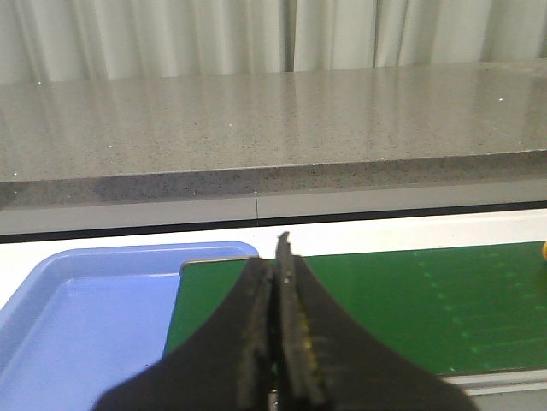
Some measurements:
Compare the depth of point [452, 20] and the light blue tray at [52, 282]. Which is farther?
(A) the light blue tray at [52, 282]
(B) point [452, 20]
B
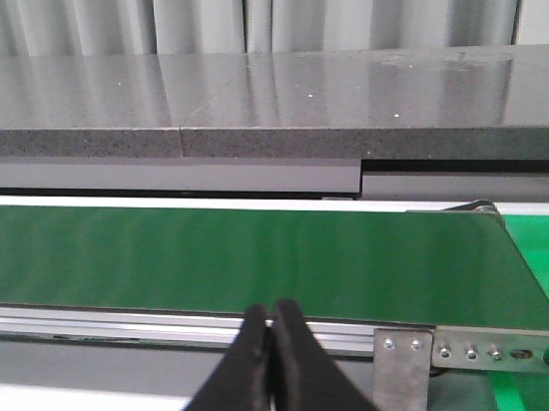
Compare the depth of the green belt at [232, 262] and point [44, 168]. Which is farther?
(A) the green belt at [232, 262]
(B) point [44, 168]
B
